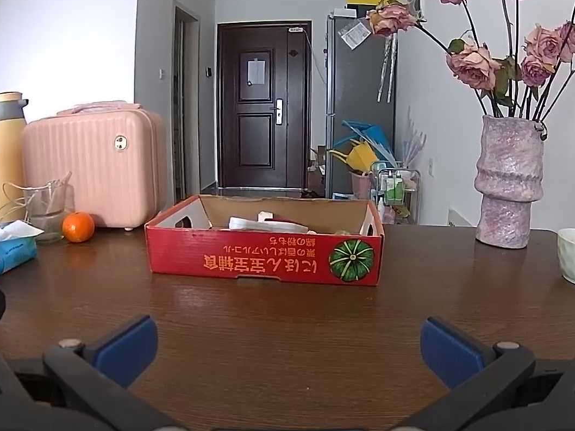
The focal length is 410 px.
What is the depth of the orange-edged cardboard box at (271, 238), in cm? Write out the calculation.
Physical size ≈ 32.1 cm
Endpoints: (146, 234), (382, 243)
Apparent size = √((382 − 146)² + (243 − 234)²) = 236 px
Depth = focal length × physical size / apparent size = 410 × 32.1 / 236 = 55.8 cm
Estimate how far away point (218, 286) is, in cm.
52.3
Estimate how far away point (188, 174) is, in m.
4.241
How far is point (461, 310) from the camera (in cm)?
45.6
